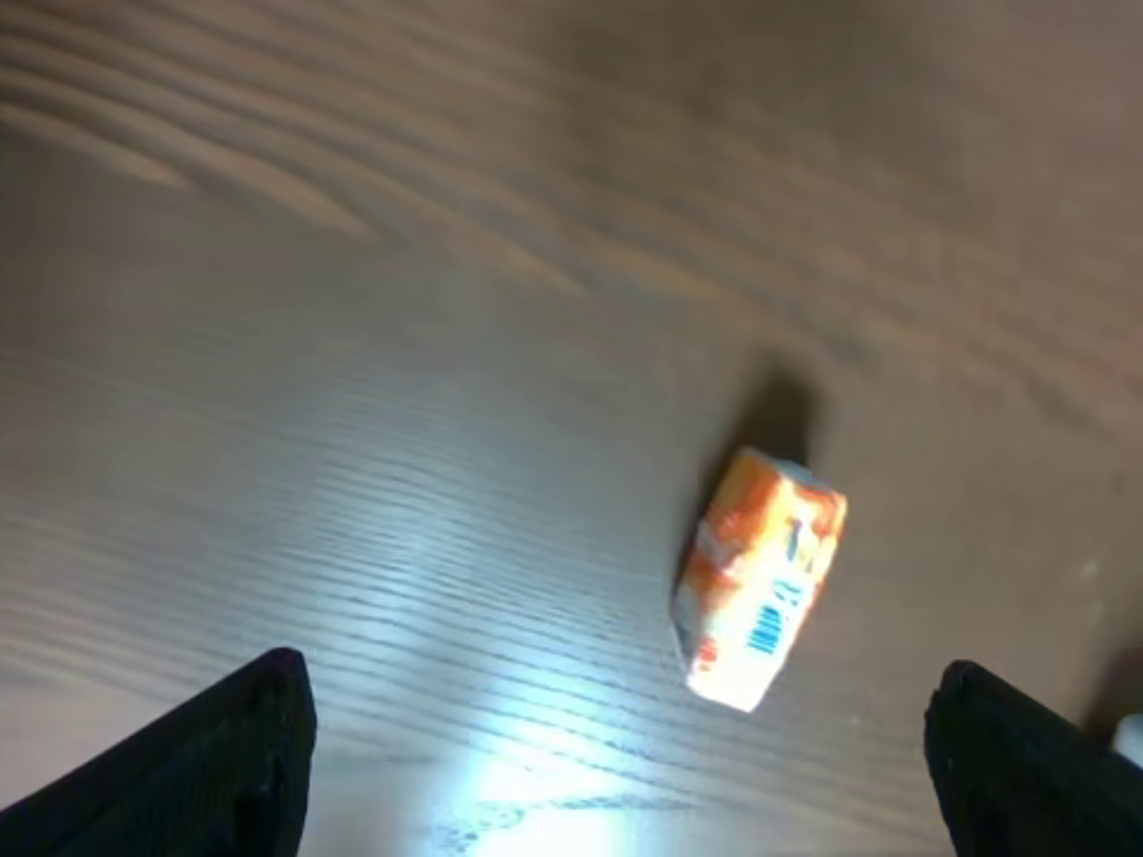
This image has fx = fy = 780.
Q1. Measured horizontally, which side edge of the photo is a shorter distance from the barcode: left or right?
(A) left
(B) right
A1. B

Q2. Does a rightward nudge carry the barcode away from the centre or toward the centre of the image?
(A) away from the centre
(B) toward the centre
A2. A

Q3. Would a person facing the camera need to reach to their right to get the orange packet seen at (x=772, y=527)?
(A) yes
(B) no
A3. B

